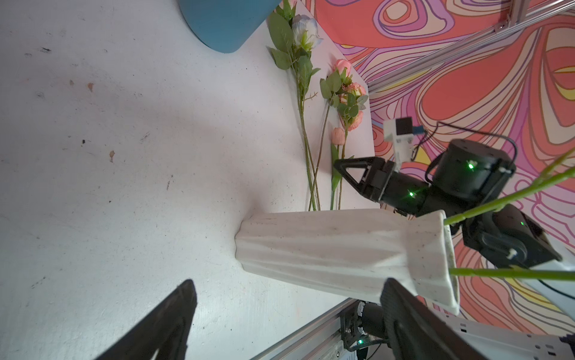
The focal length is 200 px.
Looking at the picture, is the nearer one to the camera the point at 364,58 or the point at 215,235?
the point at 215,235

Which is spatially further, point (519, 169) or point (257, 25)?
point (519, 169)

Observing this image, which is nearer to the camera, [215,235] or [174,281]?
[174,281]

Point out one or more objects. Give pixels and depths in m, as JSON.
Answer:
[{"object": "white vase", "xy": [326, 245], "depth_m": 0.186}]

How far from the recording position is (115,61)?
0.209 metres

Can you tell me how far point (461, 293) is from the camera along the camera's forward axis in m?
0.610

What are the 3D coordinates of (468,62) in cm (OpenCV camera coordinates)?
(61.4, -36.5, 68.3)

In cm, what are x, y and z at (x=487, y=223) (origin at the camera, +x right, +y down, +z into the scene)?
(27.1, 5.9, 27.3)

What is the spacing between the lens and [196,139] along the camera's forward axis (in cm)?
26.3

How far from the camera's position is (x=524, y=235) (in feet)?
0.834

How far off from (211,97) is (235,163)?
95 mm

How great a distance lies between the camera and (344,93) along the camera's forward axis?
586mm

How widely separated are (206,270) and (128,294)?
7.7cm

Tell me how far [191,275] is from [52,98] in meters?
0.202

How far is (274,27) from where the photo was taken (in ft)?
1.346

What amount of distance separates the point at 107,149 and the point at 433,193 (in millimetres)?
420

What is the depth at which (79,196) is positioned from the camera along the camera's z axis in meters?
0.176

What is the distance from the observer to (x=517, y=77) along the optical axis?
1.963ft
